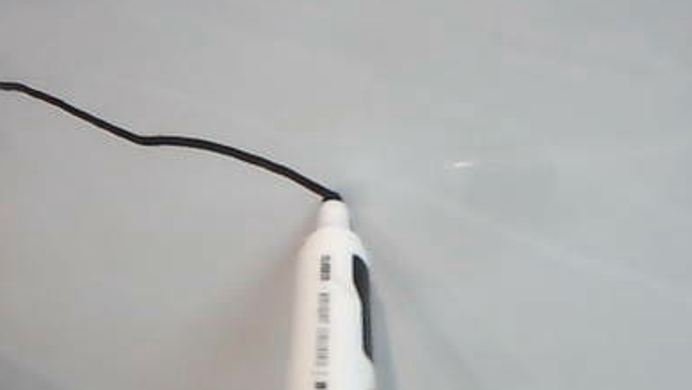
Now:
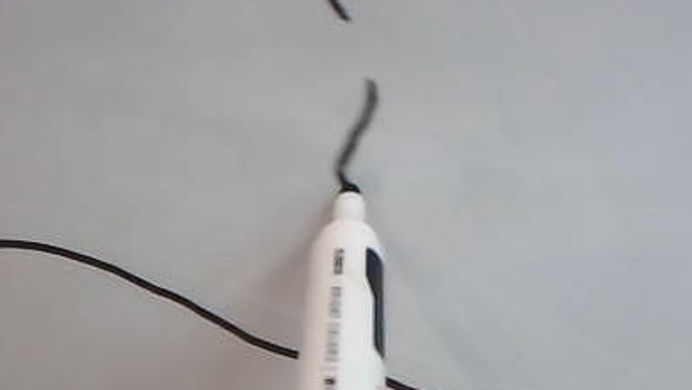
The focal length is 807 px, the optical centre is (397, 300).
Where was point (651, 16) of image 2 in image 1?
out of view
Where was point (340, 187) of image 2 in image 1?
moved
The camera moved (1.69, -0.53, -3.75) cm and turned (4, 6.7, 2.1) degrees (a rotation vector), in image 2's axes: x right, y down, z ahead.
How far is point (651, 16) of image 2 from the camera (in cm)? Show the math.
Match in image 1: out of view, so can't triangulate
Depth ≈ 14.7 cm
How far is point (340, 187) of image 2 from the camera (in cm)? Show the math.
Match in image 1: it moved, so can't triangulate
Depth ≈ 18.6 cm
